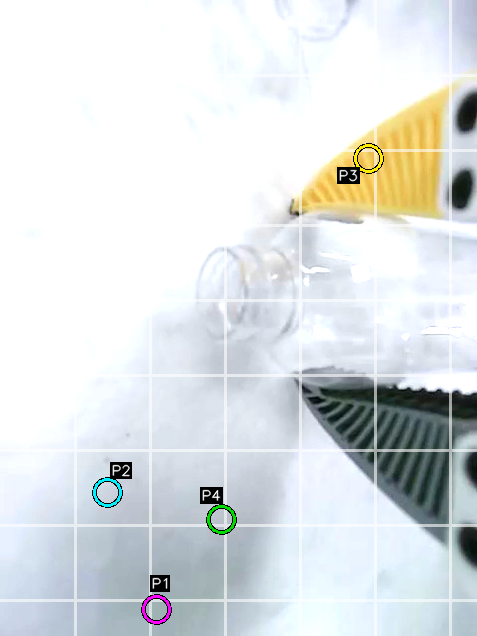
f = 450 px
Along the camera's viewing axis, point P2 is 9.4 centimeters out.
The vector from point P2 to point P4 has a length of 3.0 centimeters.
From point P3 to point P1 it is 12.2 centimeters.
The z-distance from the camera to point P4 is 10.9 centimeters.
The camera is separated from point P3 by 12.2 centimeters.
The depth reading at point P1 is 10.0 centimeters.
